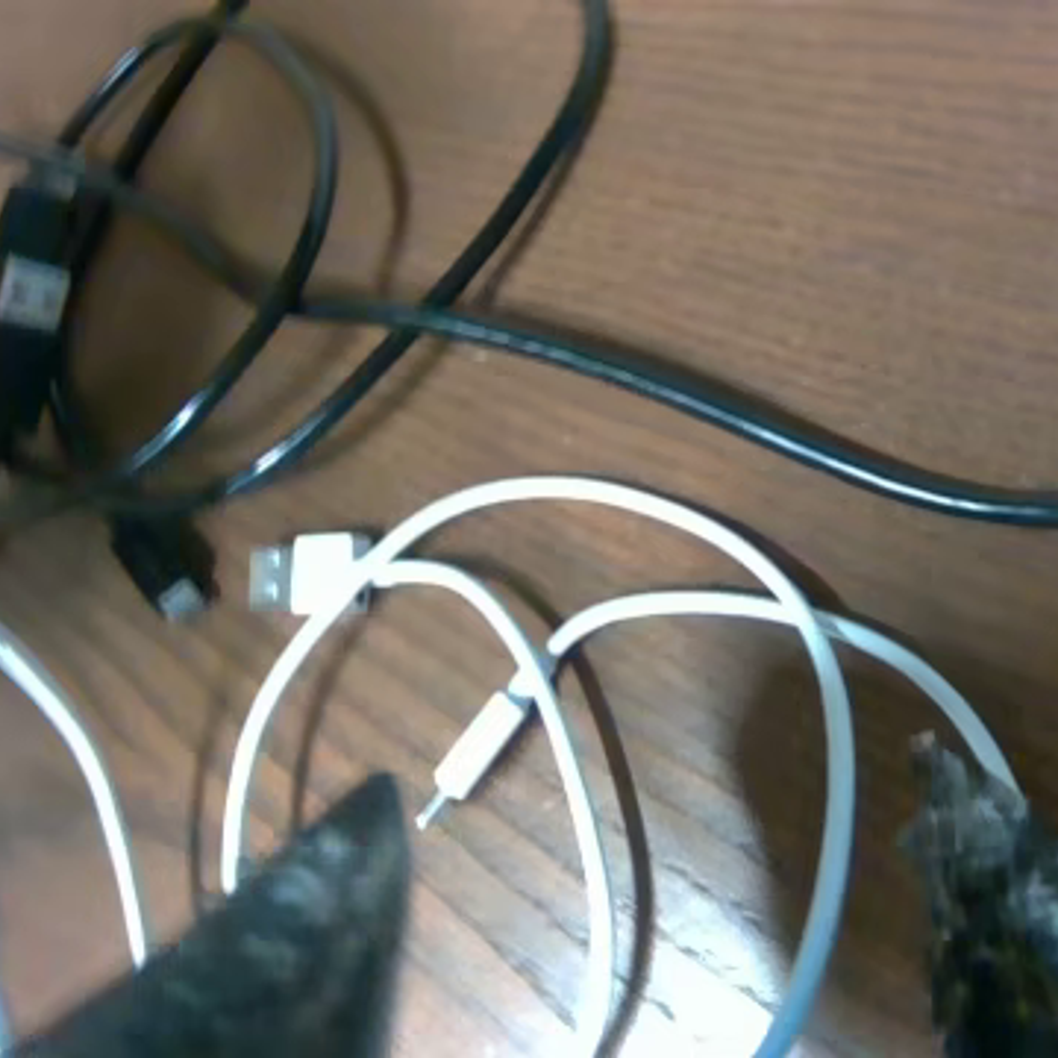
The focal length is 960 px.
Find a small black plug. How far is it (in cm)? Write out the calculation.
Location: (163, 548)
Opposite edges: (124, 568), (213, 568)
Span in the image = 213 - 124 = 89 px
True span ≈ 1.7 cm
Distance = focal length × true span / span in the image = 960 × 1.7 / 89 = 18.3 cm
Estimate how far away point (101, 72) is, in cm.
26.0
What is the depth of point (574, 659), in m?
0.152
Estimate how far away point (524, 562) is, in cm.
16.0
